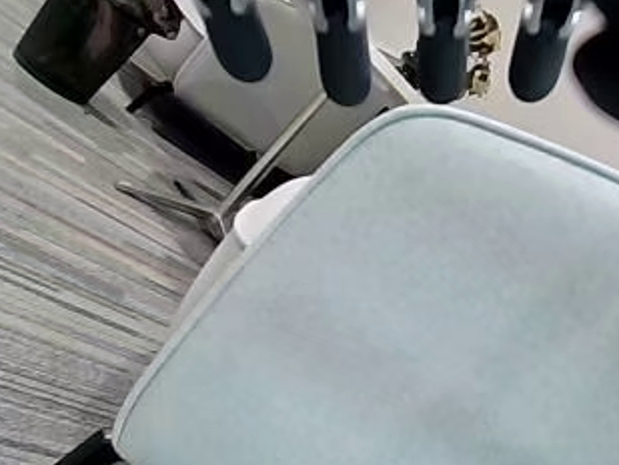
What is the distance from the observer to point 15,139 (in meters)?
1.16

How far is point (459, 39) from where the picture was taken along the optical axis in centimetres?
16.2

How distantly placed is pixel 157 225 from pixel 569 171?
951 mm

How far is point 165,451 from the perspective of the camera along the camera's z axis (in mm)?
480

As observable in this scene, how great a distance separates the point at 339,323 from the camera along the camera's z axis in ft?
1.44

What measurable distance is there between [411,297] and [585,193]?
0.13m

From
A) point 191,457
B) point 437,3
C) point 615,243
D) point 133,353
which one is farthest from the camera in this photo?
point 133,353

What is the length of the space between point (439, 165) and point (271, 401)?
0.21 metres

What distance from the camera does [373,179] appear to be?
0.43 metres

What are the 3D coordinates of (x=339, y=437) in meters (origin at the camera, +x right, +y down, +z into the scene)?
(0.020, 0.150, 0.441)

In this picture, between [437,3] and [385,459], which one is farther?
[385,459]

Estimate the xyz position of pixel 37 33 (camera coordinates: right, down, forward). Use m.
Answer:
(-0.530, -0.384, 1.442)

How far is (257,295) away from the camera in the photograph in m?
0.46

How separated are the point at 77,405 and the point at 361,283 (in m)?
0.46

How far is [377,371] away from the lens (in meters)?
0.43

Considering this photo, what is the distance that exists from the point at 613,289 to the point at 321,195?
8.17 inches

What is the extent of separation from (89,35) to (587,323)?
4.236 feet

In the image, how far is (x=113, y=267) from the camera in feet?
3.35

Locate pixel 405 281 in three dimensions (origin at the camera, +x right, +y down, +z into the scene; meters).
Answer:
(0.065, 0.033, 0.424)

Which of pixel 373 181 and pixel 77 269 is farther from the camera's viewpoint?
pixel 77 269

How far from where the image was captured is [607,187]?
1.276ft

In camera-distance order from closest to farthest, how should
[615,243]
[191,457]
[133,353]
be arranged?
1. [615,243]
2. [191,457]
3. [133,353]
